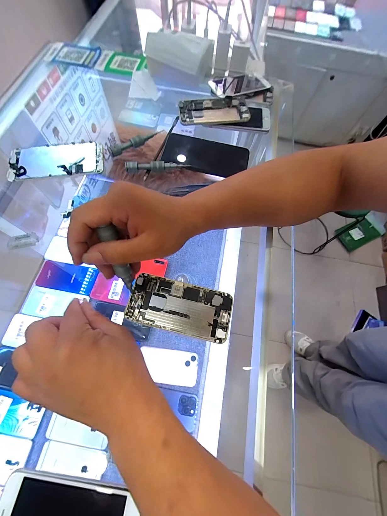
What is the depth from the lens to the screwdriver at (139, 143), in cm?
36.0
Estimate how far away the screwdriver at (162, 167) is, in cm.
34.0
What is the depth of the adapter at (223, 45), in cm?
44.7
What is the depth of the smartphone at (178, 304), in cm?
26.8
